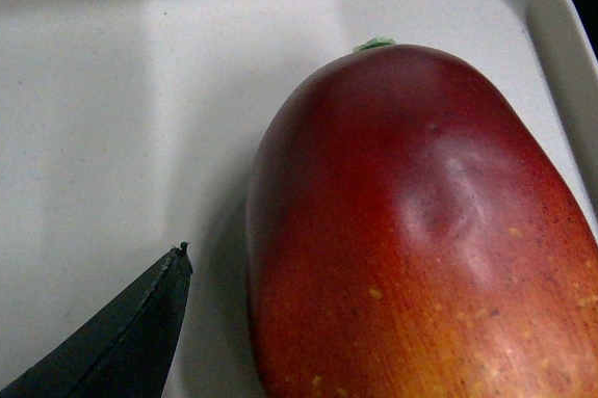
Q: How far apart are the fingertips and the mango near (x=434, y=243)? Report lengths in m. Use a full sentence.
A: Distance from the claw tips to the mango near (x=434, y=243) is estimated at 0.040 m.
Q: gap between jaw tips and the tray near (x=111, y=106)? Report lengths in m. Use a full sentence.
A: The distance separating the tray near (x=111, y=106) from the fingertips is 0.077 m.
